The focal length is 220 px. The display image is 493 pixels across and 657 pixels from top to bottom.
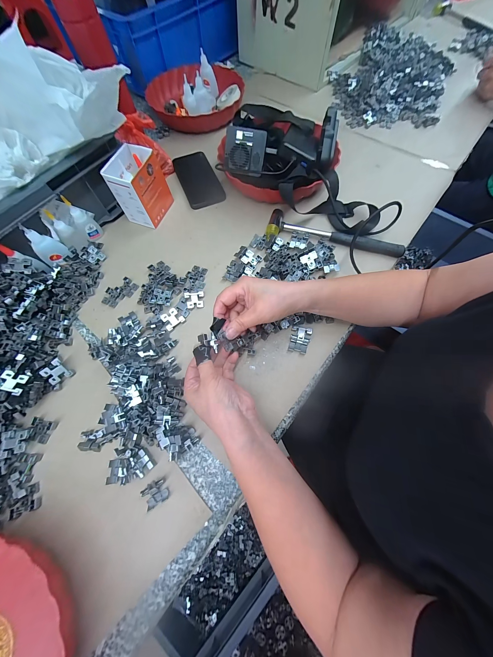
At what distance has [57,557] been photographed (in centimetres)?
26.0

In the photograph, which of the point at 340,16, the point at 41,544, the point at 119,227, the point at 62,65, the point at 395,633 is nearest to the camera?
the point at 395,633

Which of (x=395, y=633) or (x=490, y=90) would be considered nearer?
(x=395, y=633)

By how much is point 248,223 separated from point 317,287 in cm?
26.1

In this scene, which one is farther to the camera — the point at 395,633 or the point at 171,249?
the point at 171,249

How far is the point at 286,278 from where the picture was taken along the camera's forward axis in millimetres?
387

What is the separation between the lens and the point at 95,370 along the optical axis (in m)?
0.35

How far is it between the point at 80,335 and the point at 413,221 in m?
0.78

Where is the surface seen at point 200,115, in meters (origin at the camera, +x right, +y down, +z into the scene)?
(-0.110, -0.506, 0.527)

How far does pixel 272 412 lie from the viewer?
0.32 metres

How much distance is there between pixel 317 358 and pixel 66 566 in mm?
399

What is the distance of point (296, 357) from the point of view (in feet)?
1.13

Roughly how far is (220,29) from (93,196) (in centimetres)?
73.4

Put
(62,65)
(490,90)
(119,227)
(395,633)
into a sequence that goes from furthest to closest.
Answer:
(490,90) > (119,227) > (62,65) > (395,633)

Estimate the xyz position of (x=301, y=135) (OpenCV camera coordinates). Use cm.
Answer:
(11.0, -38.9, 44.6)

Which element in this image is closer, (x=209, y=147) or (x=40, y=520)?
(x=40, y=520)

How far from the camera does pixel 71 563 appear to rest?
25.7cm

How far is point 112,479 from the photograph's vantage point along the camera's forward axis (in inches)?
11.39

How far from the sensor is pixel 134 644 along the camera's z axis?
238 mm

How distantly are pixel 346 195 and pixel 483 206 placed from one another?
0.45m

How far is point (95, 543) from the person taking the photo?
0.27 meters

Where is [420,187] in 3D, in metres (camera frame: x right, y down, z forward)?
(0.411, -0.335, 0.525)

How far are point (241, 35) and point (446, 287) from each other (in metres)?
0.96
